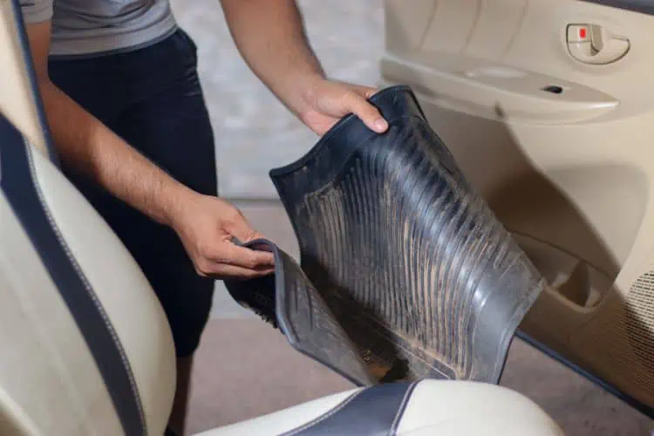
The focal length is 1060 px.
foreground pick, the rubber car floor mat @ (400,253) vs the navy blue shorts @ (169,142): rubber car floor mat
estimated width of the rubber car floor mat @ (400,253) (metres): 0.42
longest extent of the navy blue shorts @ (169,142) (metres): 0.52
